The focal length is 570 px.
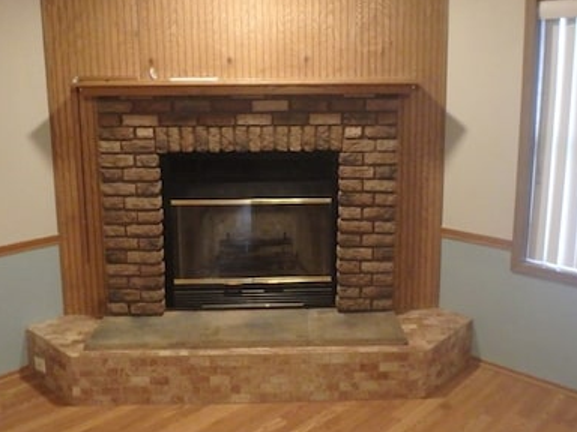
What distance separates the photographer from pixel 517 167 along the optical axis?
2.89 metres

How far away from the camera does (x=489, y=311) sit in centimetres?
315

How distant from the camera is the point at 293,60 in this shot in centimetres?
309

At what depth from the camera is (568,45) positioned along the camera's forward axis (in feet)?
8.65

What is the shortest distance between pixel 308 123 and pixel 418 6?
2.82ft

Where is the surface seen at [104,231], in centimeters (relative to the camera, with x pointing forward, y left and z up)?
(318, 101, -8)

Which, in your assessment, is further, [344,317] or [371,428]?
[344,317]

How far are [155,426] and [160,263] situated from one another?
858 millimetres

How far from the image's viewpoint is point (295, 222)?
329 cm

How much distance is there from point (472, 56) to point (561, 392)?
177cm

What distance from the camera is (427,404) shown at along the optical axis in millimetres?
2855

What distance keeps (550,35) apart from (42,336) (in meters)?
2.97

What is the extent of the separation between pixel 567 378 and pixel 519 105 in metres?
1.39

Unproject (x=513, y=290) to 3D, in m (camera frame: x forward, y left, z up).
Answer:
(3.02, -1.18, -0.39)

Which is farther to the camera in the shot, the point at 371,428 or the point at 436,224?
the point at 436,224

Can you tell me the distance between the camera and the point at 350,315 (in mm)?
3187

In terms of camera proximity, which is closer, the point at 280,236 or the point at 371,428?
the point at 371,428

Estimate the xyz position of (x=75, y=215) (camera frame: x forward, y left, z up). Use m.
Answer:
(3.27, 1.20, 0.01)

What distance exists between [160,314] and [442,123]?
188cm

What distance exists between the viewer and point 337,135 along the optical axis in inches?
120

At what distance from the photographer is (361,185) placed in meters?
3.11
